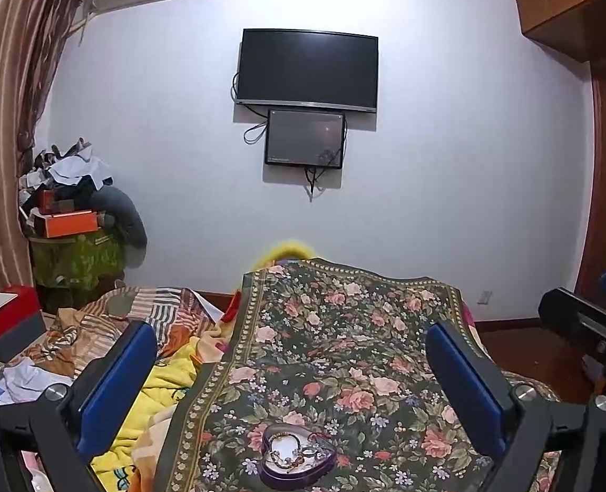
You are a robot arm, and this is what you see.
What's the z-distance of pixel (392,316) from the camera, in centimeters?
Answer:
Depth: 92.9 centimeters.
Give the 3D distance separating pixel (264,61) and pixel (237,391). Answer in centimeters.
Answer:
That's roughly 156.6 centimeters.
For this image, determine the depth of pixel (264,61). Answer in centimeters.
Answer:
Maybe 149.0 centimeters.
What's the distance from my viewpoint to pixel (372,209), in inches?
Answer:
Close to 68.3 inches.
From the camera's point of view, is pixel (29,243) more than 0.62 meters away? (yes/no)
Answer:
yes
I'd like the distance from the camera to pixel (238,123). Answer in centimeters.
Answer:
Close to 162.5 centimeters.
